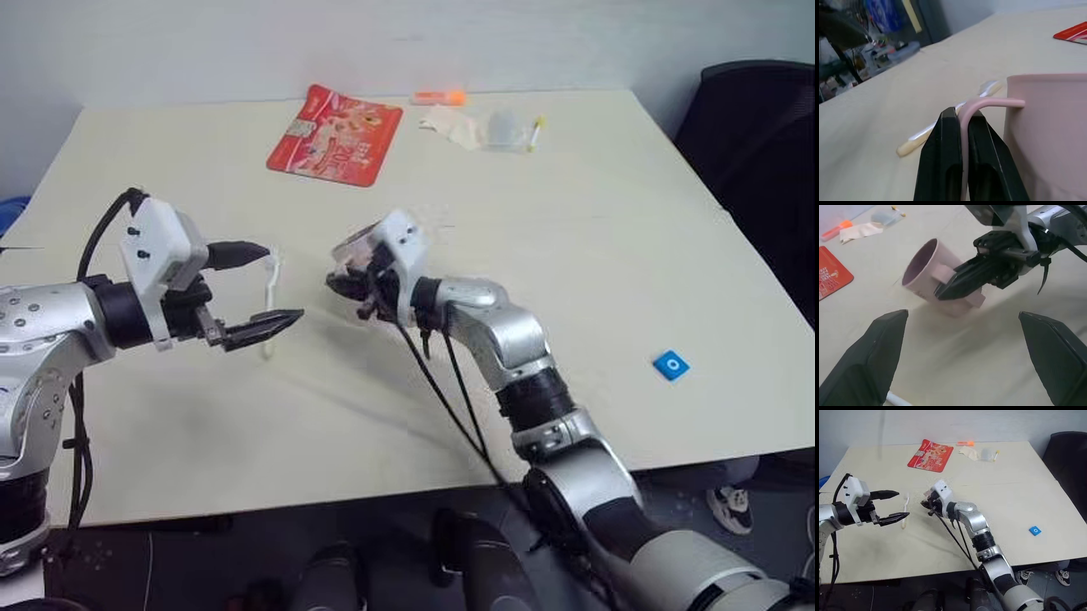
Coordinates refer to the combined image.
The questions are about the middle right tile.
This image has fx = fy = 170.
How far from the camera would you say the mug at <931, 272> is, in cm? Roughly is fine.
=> 18
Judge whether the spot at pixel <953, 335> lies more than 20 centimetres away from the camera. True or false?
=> true
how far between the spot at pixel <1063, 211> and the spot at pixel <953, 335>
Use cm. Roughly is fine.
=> 21
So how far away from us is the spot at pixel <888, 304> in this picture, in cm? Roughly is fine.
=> 32
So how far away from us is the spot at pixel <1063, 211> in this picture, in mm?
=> 189
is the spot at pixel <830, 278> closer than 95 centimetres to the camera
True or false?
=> true
